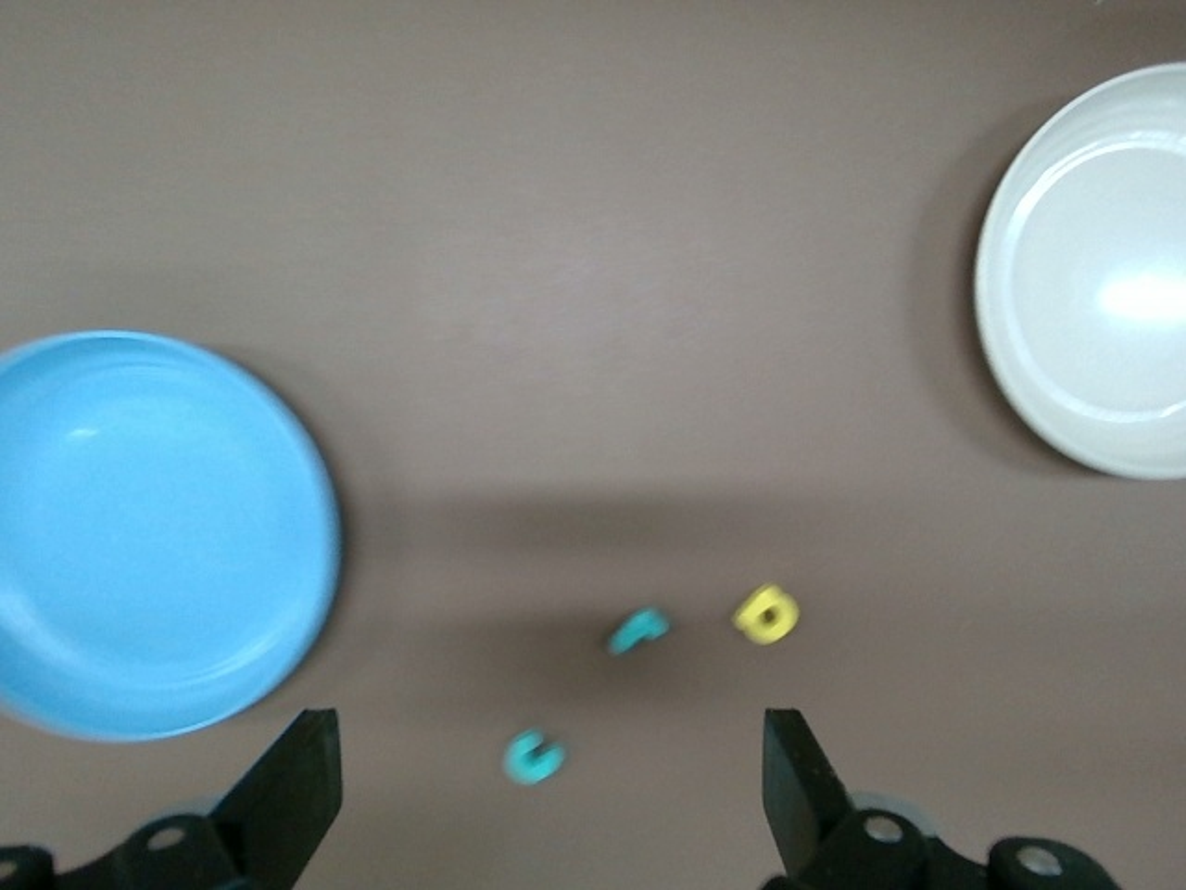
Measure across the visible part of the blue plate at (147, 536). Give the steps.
Physical span ≈ 19.4 cm
Edge pixels: (170, 338), (170, 735)
Span in pixels = 735 - 338 = 397 px
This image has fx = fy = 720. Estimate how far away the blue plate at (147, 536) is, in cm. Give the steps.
Depth = focal length × physical span / span in pixels = 720 × 19.4 / 397 = 35.2 cm
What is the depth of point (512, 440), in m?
0.368
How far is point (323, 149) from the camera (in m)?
0.353
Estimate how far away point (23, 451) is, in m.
0.349
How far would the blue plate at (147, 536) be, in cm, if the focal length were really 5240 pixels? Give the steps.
Depth = focal length × physical span / span in pixels = 5240 × 19.4 / 397 = 256.1 cm
